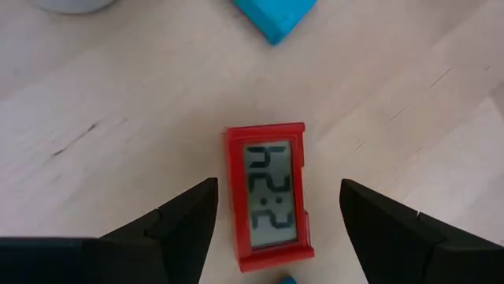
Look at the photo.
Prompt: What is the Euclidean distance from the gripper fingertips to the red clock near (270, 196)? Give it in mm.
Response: 7 millimeters

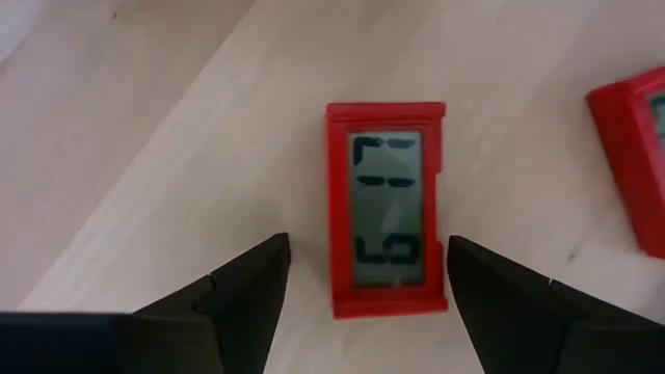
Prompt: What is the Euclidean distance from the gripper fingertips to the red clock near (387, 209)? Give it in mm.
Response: 17 millimeters

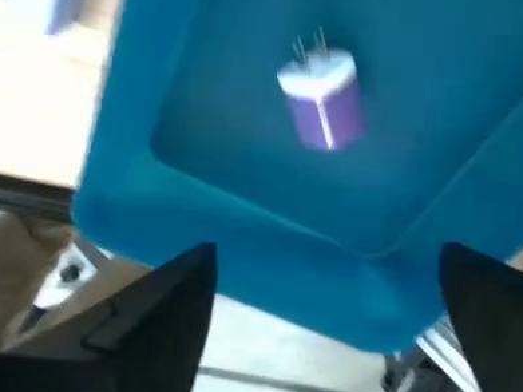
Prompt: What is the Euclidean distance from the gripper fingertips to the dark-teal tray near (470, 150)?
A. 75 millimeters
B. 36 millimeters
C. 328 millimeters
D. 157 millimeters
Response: D

